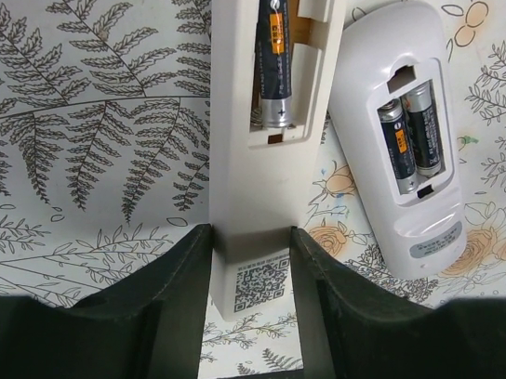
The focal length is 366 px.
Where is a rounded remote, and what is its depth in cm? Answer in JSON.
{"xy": [434, 226], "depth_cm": 16.6}
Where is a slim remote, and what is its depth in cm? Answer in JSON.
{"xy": [243, 184], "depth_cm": 12.5}
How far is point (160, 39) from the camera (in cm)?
11.4
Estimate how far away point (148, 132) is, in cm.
13.0
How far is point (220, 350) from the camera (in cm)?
21.7
